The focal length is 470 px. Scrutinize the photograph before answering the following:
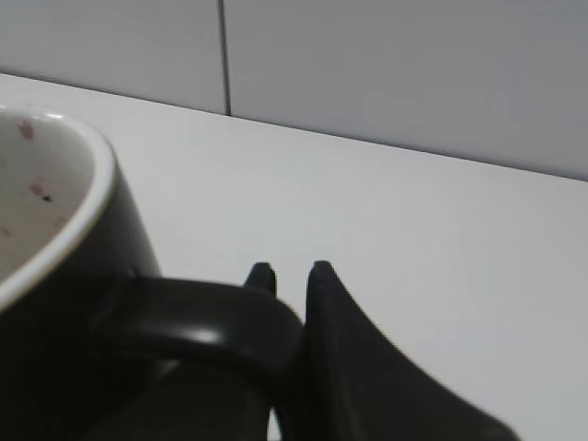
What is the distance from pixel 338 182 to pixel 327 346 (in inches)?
9.48

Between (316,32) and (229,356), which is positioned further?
(316,32)

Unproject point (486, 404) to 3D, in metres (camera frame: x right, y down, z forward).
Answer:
(0.079, 0.075, 0.195)

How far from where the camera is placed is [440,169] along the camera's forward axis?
1.087 ft

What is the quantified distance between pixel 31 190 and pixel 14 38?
14.86 inches

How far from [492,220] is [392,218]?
0.201ft

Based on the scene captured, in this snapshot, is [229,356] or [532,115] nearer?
[229,356]

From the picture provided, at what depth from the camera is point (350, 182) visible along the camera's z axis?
1.039 ft

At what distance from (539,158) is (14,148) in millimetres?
323

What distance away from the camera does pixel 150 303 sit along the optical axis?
0.078 meters

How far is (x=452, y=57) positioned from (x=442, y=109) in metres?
0.037

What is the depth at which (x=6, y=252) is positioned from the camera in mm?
131

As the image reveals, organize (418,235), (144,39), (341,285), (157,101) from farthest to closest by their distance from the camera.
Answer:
(157,101) → (144,39) → (418,235) → (341,285)

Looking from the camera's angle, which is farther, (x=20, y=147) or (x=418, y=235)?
(x=418, y=235)

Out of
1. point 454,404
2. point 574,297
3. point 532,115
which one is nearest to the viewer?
point 454,404

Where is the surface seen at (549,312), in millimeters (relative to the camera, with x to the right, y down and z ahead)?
(126, 45, 233)

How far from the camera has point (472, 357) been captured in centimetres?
21.2

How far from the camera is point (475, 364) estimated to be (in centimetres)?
20.9

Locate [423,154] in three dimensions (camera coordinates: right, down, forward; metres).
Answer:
(0.097, -0.049, 0.347)

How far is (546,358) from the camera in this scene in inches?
8.36

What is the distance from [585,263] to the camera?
261 millimetres

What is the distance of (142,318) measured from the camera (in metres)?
0.075

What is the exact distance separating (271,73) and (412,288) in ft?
0.649
